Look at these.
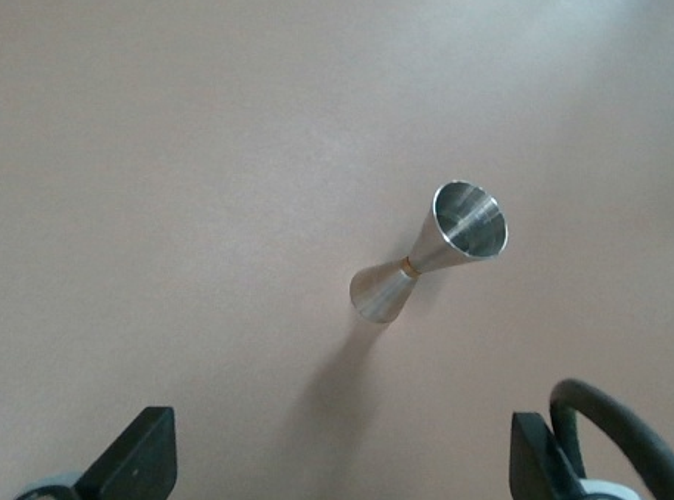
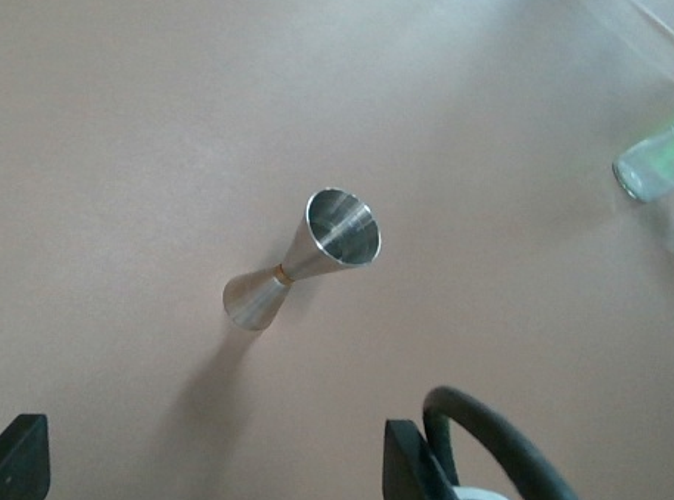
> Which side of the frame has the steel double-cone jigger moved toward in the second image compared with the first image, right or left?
left
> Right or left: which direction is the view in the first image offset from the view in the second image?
left
